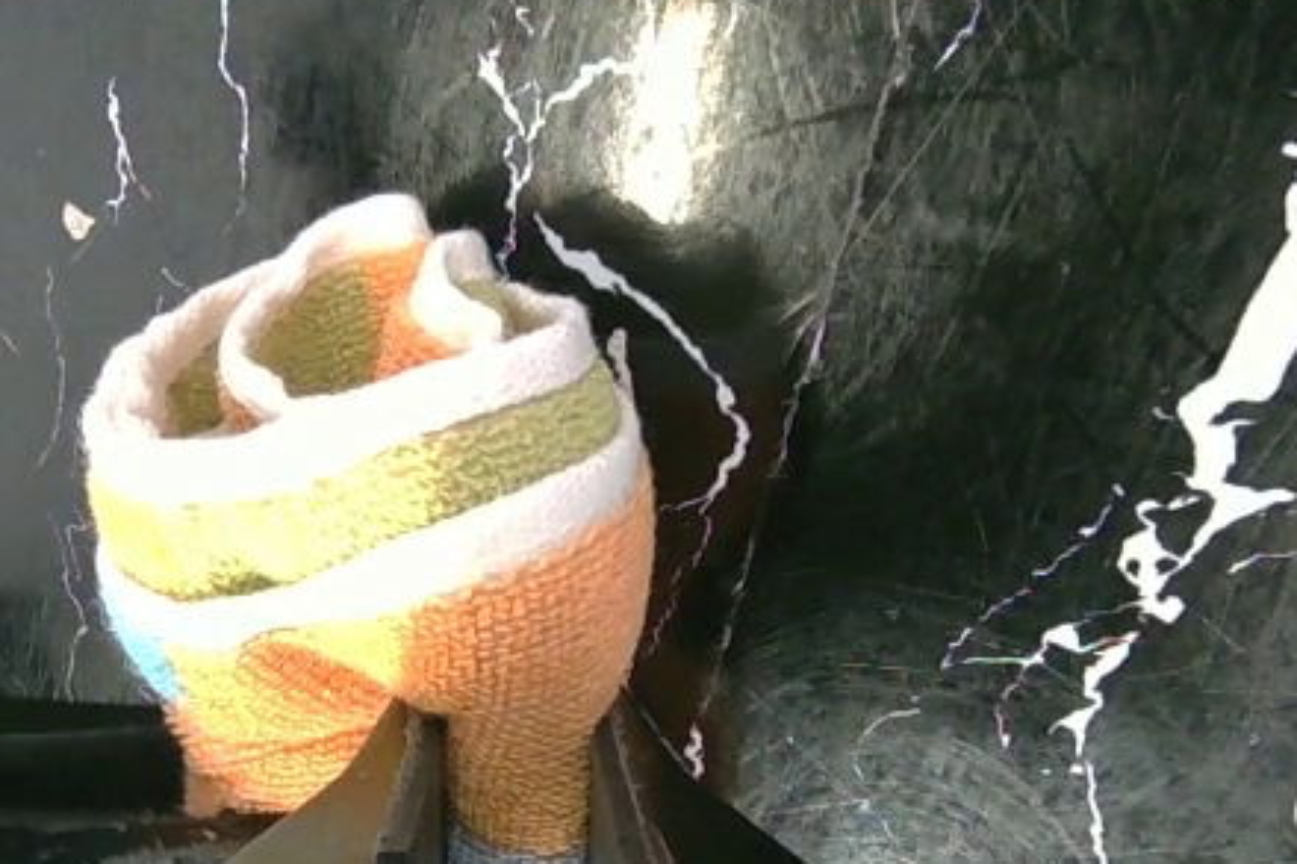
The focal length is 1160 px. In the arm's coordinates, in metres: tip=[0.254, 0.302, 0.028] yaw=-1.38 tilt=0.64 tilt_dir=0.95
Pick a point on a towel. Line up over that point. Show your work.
Towel: pixel (372, 496)
Going straight down, the gripper lands at: (582, 645)
Gap right in the image ≈ -0.001 m
Gap up in the image ≈ 0.039 m
Image right, in the arm's axes = (cos(yaw), sin(yaw)) = (cos(-1.38), sin(-1.38)) = (0.190, -0.982)
Image up, in the arm's axes = (-sin(yaw), cos(yaw)) = (0.982, 0.190)
Move = gap right × image right + gap up × image up = -0.001 × (0.190, -0.982) + 0.039 × (0.982, 0.190) = (0.038, 0.008) m
New position = tip + move = (0.254, 0.302) + (0.038, 0.008) = (0.292, 0.310) m
Length of the move = √(0.038² + 0.008²) = 0.039 m
Already lined up (within 0.02 m)? 0.039 ≥ 0.02, so no
